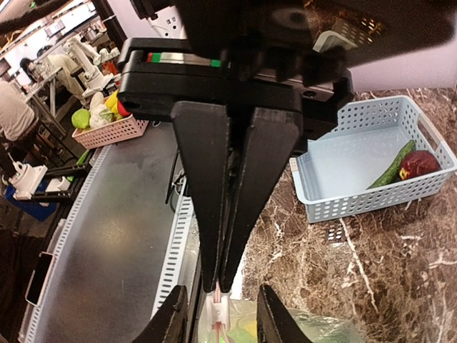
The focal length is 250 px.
Q1. Are the gripper fingertips closer than 30 cm to the basket located at x=341, y=162? (Y/N)
A1. N

